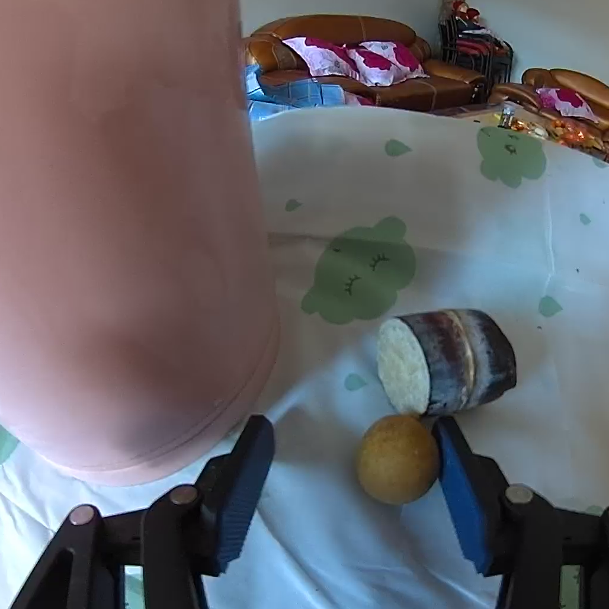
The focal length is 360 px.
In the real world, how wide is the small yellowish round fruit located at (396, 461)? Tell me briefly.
Somewhere near 2.5 cm.
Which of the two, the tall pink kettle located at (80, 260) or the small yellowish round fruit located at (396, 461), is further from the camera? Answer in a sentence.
That's the small yellowish round fruit.
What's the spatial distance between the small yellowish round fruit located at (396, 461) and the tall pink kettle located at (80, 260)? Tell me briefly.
Somewhere around 9.5 cm.
